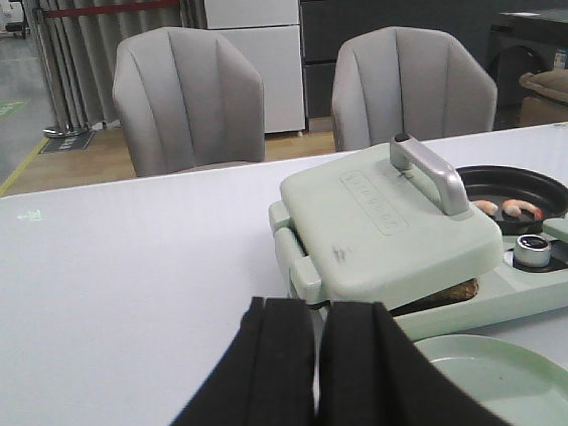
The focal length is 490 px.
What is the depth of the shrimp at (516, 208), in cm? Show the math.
Physical size ≈ 4.4 cm
Opposite edges: (502, 207), (540, 210)
Apparent size = √((540 − 502)² + (210 − 207)²) = 38 px
Distance from the camera = focal length × physical size ÷ apparent size = 490 × 4.4 ÷ 38 = 56.7 cm
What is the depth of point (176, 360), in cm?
48.3
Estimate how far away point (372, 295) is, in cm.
41.7
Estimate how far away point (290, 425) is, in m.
0.076
